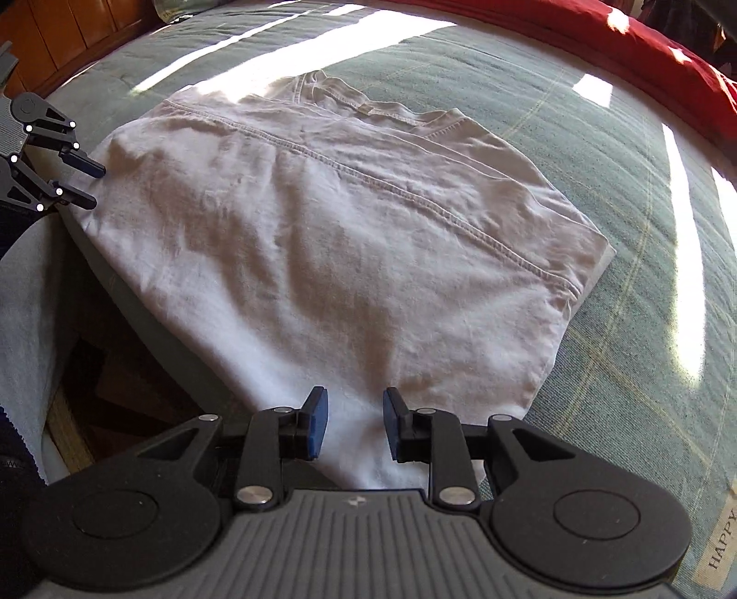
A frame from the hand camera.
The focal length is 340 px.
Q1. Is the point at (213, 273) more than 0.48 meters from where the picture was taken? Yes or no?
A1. no

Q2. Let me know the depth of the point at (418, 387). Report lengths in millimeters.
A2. 178 millimeters

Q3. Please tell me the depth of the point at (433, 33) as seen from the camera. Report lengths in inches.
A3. 17.9 inches

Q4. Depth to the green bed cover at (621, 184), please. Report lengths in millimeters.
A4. 261 millimeters

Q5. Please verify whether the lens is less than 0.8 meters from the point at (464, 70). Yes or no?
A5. yes

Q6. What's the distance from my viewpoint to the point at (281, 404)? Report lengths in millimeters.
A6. 174 millimeters

